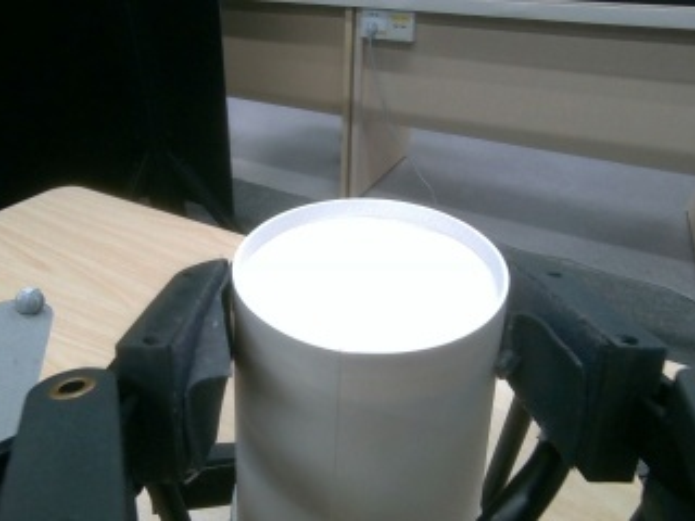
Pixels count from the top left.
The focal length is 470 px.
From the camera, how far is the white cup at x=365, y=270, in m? 0.092 metres from the camera.
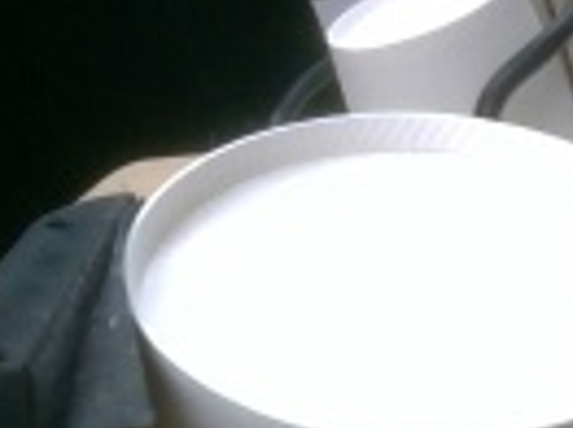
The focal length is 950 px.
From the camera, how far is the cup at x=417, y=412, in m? 0.071 metres from the camera.
